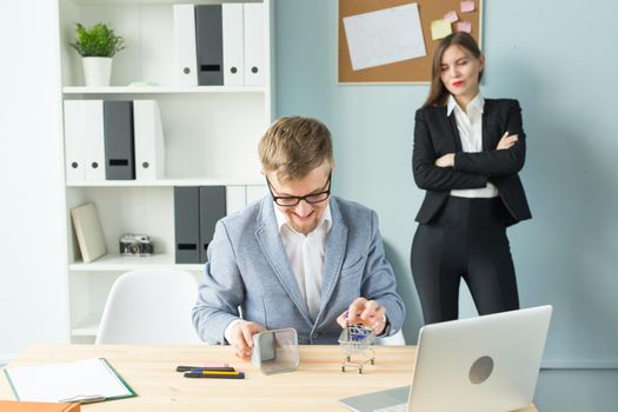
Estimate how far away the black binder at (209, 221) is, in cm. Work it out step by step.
Opposite edges: (203, 186), (205, 262)
Actual size ≈ 32.9 cm
Apparent size = √((205 - 203)² + (262 - 186)²) = 76 px
Focal length ≈ 710 px
Depth = focal length × actual size / apparent size = 710 × 32.9 / 76 = 307.4 cm
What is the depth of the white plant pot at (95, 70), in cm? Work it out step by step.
Opposite edges: (83, 70), (111, 70)
Actual size ≈ 12.8 cm
Apparent size = 111 - 83 = 28 px
Depth = focal length × actual size / apparent size = 710 × 12.8 / 28 = 324.6 cm
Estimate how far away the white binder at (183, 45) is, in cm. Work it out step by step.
Opposite edges: (183, 4), (187, 86)
Actual size ≈ 35.2 cm
Apparent size = √((187 - 183)² + (86 - 4)²) = 82 px
Depth = focal length × actual size / apparent size = 710 × 35.2 / 82 = 304.8 cm
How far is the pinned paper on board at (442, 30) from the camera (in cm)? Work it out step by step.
Opposite edges: (430, 28), (452, 29)
Actual size ≈ 10.2 cm
Apparent size = √((452 - 430)² + (29 - 28)²) = 22 px
Depth = focal length × actual size / apparent size = 710 × 10.2 / 22 = 329.2 cm
